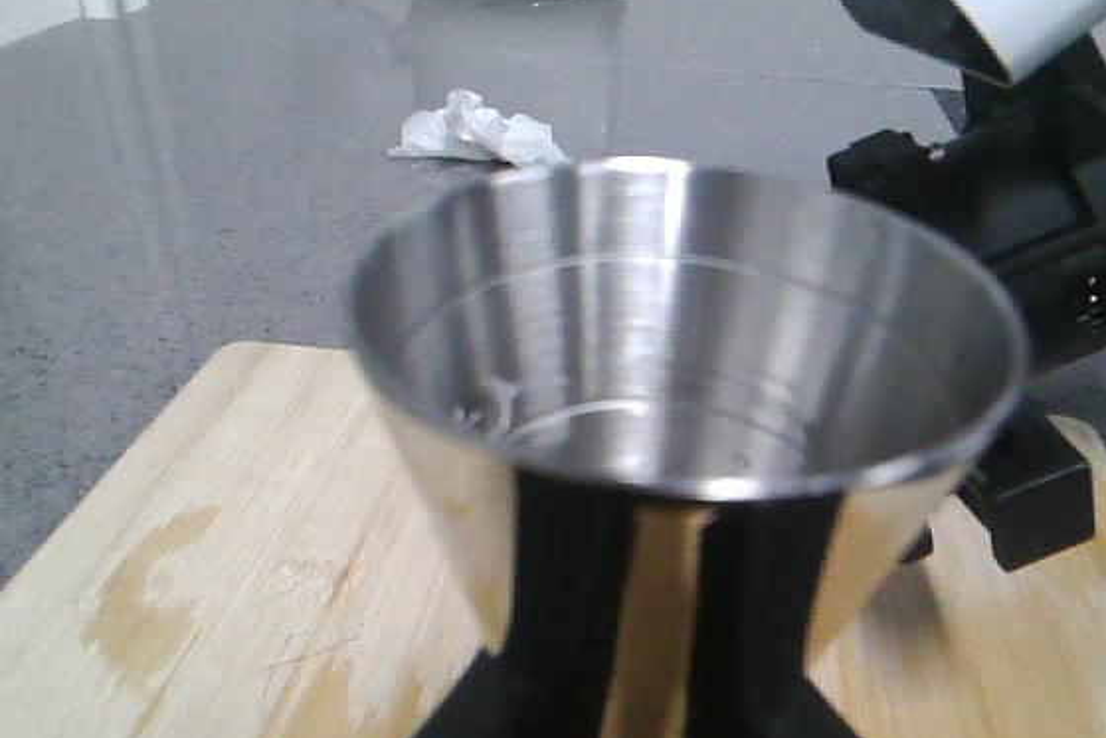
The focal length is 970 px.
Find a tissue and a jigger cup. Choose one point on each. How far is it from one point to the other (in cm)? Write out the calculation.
Tissue: at (460, 131), depth ≈ 50.2 cm
Jigger cup: at (687, 394), depth ≈ 9.3 cm
Offset in the image plane ≈ 16.4 cm
Depth offset = 50.2 − 9.3 = 40.9 cm
Total distance = √(offset in the image plane² + depth offset²) = √(16.4² + 40.9²) = 44.1 cm
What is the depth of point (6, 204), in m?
0.435
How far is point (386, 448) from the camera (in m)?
0.272
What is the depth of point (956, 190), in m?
0.220
